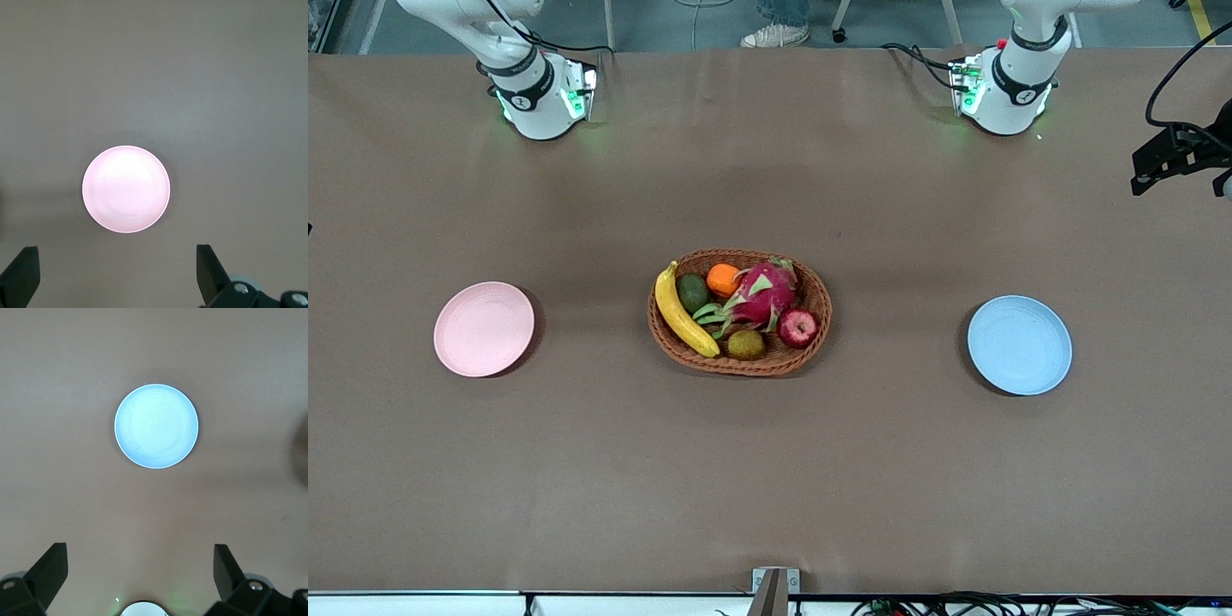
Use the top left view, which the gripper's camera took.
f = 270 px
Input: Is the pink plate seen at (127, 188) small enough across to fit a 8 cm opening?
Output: No
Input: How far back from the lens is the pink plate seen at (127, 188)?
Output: 24.4 in
